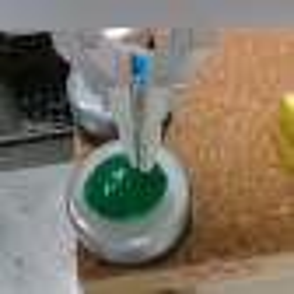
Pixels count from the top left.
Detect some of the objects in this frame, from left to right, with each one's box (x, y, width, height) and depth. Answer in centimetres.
black keyboard: [18, 66, 56, 56], 180.3 cm
round silver tin: [66, 140, 123, 122], 18.8 cm
round silver tin: [66, 28, 84, 112], 22.9 cm

